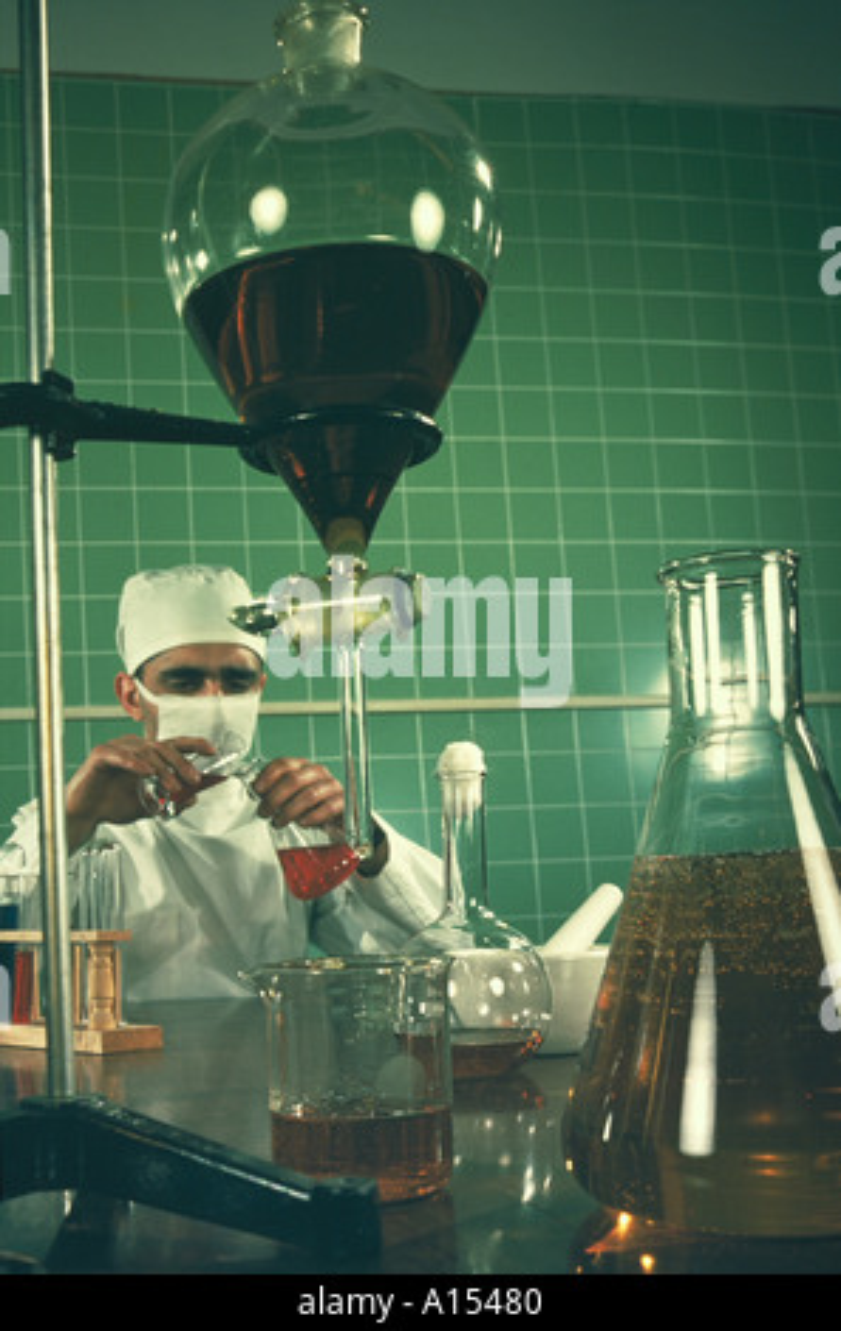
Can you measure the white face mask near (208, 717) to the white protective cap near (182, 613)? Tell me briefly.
Somewhere around 14 centimetres.
